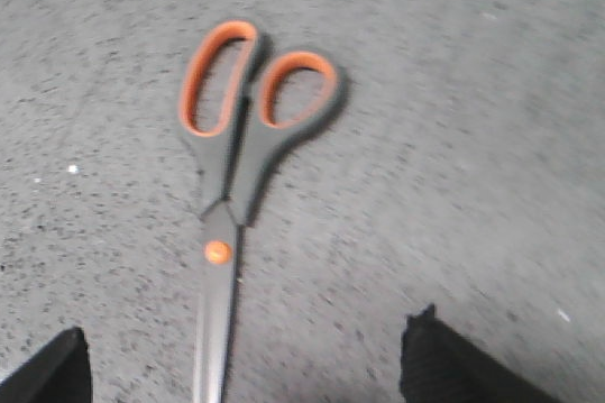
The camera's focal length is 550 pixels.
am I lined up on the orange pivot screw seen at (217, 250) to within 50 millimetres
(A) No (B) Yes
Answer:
(B) Yes
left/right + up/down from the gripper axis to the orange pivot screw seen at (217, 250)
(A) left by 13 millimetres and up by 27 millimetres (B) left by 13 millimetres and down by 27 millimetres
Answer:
(B) left by 13 millimetres and down by 27 millimetres
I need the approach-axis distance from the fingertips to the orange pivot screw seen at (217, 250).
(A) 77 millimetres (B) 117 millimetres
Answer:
(B) 117 millimetres
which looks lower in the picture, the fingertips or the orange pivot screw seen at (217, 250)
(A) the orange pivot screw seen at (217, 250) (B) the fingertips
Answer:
(B) the fingertips
